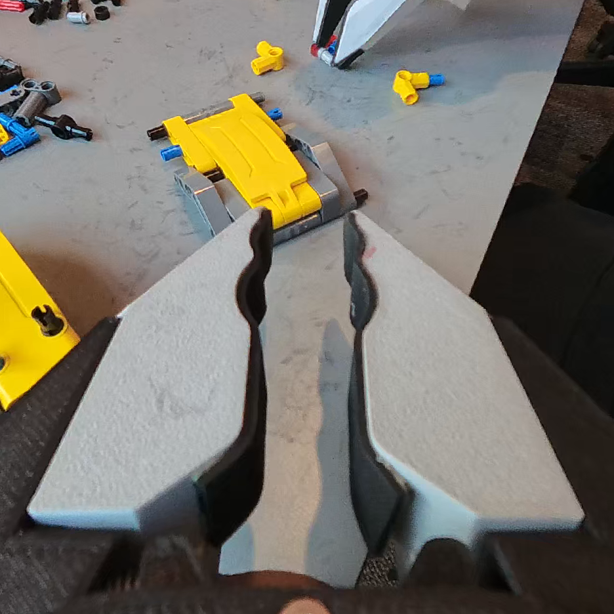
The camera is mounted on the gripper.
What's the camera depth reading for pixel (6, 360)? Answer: approximately 13.9 centimetres
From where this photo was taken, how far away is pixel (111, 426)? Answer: approximately 7.6 centimetres
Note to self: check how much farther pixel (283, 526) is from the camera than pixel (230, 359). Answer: approximately 6.6 centimetres
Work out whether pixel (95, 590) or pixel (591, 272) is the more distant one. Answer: pixel (591, 272)
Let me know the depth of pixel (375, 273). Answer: approximately 10.5 centimetres
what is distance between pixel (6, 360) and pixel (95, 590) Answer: approximately 9.8 centimetres
